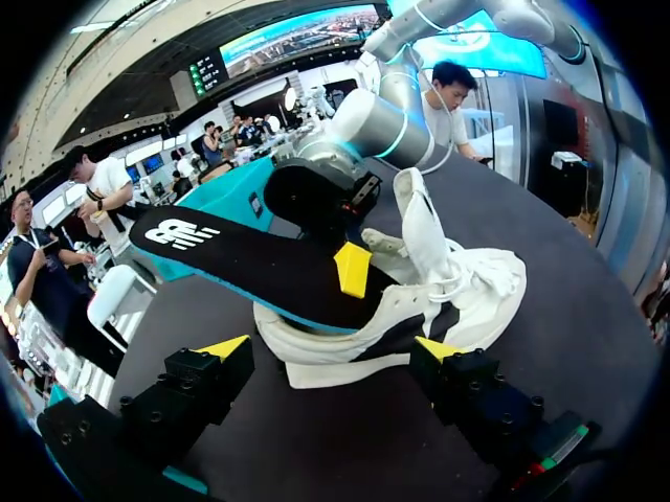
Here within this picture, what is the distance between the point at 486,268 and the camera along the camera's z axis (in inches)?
6.53

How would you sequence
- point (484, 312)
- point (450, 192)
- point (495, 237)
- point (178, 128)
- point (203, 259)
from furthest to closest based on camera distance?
point (178, 128) → point (450, 192) → point (495, 237) → point (484, 312) → point (203, 259)

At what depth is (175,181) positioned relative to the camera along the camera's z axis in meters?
4.131

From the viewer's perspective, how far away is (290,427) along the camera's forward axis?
0.168 m

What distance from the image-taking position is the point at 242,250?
0.140 m

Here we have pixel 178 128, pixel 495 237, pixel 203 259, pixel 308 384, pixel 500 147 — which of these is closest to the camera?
pixel 203 259

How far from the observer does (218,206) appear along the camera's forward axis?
356mm

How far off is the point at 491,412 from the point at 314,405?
187 mm

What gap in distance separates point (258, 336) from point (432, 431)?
0.778ft

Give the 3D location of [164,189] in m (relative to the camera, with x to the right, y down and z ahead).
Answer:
(-4.152, -1.638, 4.134)

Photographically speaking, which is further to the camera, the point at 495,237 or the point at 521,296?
the point at 495,237

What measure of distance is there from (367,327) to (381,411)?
96 millimetres

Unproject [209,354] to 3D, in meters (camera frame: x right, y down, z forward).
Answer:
(-0.050, 0.040, 0.074)

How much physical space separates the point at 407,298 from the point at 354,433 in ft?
0.443

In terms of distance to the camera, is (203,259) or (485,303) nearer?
(203,259)

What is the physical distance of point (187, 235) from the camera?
12.6 cm

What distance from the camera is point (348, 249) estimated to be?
17.7 centimetres

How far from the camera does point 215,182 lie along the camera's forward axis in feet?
2.211

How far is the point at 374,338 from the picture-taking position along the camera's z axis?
151 mm

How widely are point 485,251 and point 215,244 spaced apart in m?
0.246

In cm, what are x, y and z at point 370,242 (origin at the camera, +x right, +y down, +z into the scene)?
(3.2, -1.2, 18.9)

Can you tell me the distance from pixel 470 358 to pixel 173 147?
7146mm
